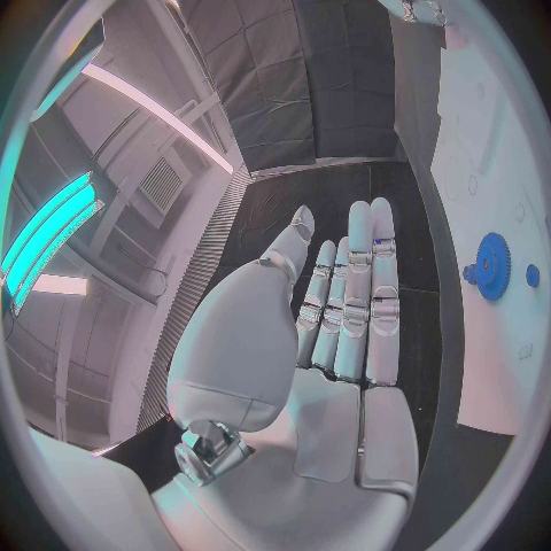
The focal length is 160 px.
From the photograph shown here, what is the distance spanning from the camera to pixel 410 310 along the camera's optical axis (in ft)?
2.008

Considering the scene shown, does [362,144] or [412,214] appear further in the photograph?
[362,144]

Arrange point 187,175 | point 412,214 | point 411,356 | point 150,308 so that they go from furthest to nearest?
point 187,175 > point 150,308 > point 412,214 > point 411,356

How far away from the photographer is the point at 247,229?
134.0 centimetres

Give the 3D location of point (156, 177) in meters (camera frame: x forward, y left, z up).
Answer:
(1.454, 1.526, 0.999)

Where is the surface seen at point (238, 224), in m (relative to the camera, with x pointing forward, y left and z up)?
(1.426, 0.383, 0.400)

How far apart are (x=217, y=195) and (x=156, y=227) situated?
917 mm

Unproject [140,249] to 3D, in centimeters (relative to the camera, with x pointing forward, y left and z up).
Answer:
(162.4, 187.6, 29.6)

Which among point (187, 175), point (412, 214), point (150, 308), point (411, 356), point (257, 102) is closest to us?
point (411, 356)

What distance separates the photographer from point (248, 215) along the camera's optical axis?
4.631ft

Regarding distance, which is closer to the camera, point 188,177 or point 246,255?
point 246,255

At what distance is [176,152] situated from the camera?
61.20 inches

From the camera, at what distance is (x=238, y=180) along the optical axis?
1821 millimetres

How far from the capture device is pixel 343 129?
41.04 inches

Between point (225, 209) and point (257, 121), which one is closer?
point (257, 121)

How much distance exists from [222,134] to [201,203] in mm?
1134

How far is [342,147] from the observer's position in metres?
1.178

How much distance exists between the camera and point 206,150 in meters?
1.453

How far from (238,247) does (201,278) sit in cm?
44.6

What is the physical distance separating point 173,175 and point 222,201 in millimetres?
779

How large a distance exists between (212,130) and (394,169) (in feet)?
8.853

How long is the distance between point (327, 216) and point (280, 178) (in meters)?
0.688

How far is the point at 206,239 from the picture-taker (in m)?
1.593
